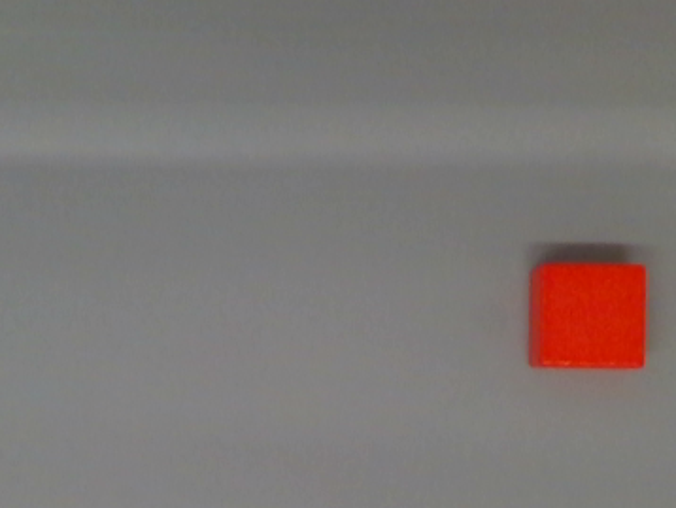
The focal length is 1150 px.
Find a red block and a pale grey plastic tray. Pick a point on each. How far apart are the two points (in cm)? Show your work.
Red block: at (586, 304), depth ≈ 49.2 cm
Pale grey plastic tray: at (121, 418), depth ≈ 50.4 cm
Offset in the image plane ≈ 20.6 cm
Depth offset = 50.4 - 49.2 = 1.2 cm
Straight-line distance = √(offset in the image plane² + depth offset²) = √(20.6² + 1.2²) = 20.6 cm
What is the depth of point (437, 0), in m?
0.406
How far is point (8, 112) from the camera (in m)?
0.497
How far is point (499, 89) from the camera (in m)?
0.516
